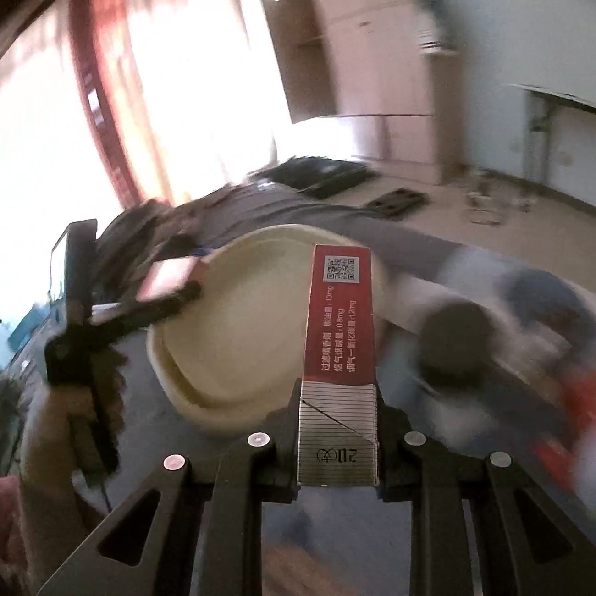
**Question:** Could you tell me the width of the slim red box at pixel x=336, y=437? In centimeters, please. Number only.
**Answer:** 2.3

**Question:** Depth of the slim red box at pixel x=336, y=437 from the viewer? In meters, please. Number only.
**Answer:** 0.079

